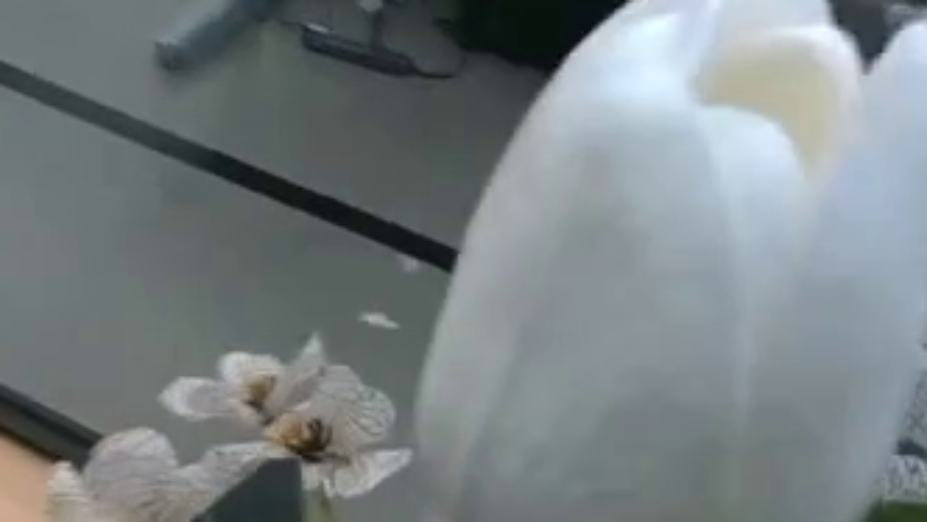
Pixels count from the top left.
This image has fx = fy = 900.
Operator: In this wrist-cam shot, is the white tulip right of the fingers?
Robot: Yes.
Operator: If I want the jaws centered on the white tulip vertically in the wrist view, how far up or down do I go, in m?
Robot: Up 0.031 m.
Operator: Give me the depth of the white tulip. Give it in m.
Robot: 0.066 m.
